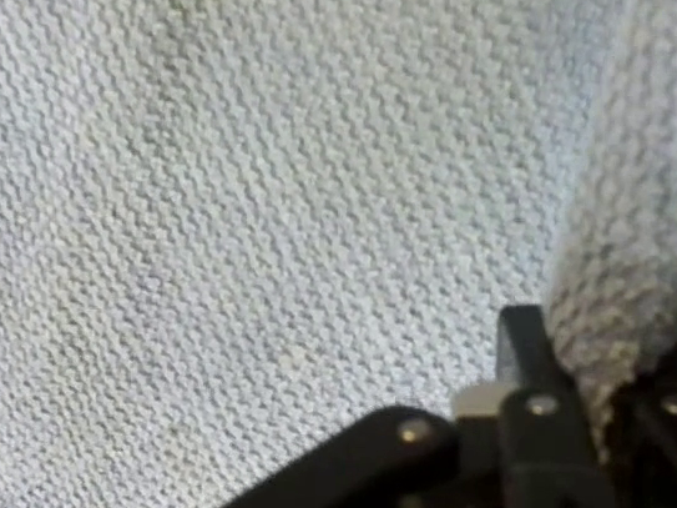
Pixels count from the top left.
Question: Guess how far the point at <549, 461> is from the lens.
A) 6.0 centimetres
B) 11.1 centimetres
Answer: B) 11.1 centimetres

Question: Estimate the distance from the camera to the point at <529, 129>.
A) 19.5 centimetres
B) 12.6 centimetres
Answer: A) 19.5 centimetres

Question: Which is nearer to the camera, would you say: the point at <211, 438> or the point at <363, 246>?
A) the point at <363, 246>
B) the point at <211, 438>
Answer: A) the point at <363, 246>

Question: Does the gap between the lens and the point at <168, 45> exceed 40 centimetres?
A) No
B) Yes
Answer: A) No

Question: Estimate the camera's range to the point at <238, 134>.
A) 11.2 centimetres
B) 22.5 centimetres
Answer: B) 22.5 centimetres

